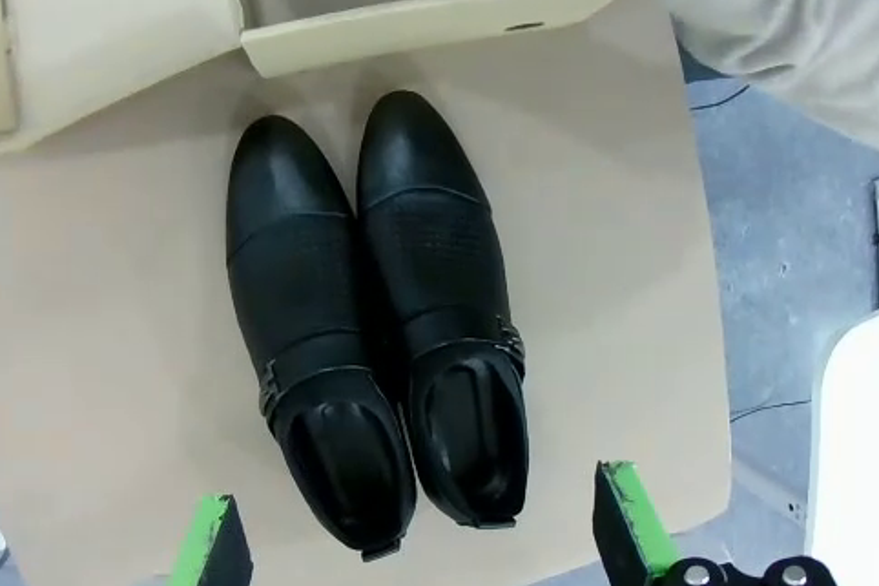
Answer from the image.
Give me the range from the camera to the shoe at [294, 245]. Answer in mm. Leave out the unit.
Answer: 380
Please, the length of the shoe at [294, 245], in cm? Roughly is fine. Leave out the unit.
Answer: 27
